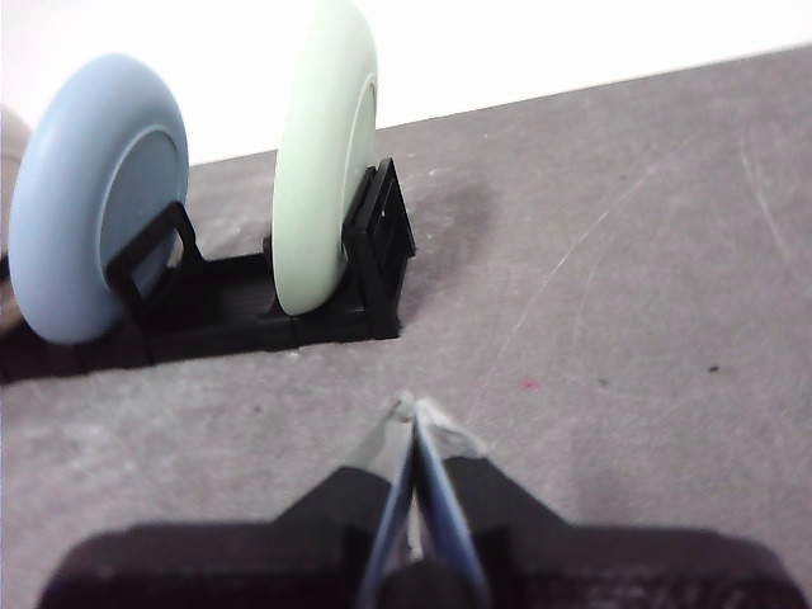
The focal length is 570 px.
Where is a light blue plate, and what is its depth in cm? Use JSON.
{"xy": [95, 192], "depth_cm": 33.0}
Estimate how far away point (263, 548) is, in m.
0.06
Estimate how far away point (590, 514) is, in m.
0.24
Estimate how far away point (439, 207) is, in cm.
51.3
